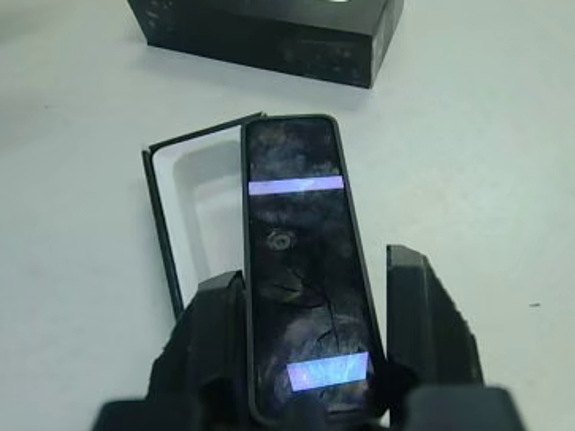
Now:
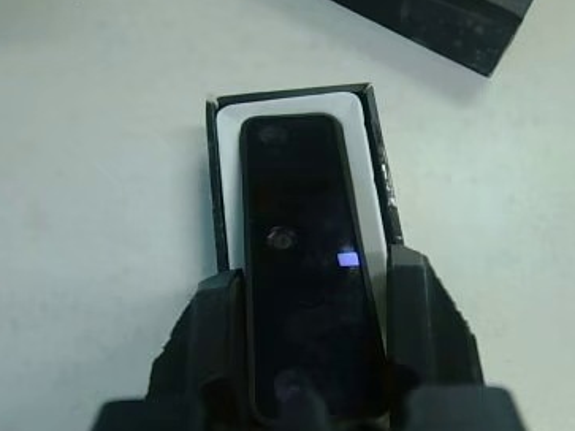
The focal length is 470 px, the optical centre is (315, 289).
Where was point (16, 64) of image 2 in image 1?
[5, 164]
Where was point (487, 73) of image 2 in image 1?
[367, 86]
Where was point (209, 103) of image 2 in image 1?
[144, 152]
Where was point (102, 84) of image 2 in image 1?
[69, 163]
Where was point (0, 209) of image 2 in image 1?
[3, 269]
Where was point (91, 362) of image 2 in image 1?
[81, 366]
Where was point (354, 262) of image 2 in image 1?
moved
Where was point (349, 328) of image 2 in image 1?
moved
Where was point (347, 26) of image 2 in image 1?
[251, 78]
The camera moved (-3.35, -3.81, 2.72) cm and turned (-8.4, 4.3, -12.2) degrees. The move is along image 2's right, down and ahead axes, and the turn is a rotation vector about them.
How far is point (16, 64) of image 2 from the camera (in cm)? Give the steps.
Same point in image 1: (5, 164)
Lens distortion: small
With the camera's turn undone = (5, 164) rotated by (8.4, -4.3, 12.2) degrees = (-25, 1)
Shift in y = 1 - 64 = -63 px
Pixels from centre = 1 - 289 = -288 px
Depth = (focal length · move down - pixels from centre · move ahead) / shift = (470 · (-3.81) - (-288) · 2.72) / (-63) = (-1790.7 - (-783.36)) / (-63) = -1007.34 / (-63) = 16.0 cm
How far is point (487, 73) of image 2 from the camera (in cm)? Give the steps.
Same point in image 1: (367, 86)
Lens distortion: small
With the camera's turn undone = (367, 86) rotated by (8.4, -4.3, 12.2) degrees = (386, 14)
Shift in x = 386 - 487 = -101 px
Pixels from centre = 386 - 315 = 71 px
Depth = (focal length · move right - pixels from centre · move ahead) / shift = (470 · (-3.35) - 71 · 2.72) / (-101) = (-1574.5 - 193.12) / (-101) = -1767.62 / (-101) = 17.5 cm
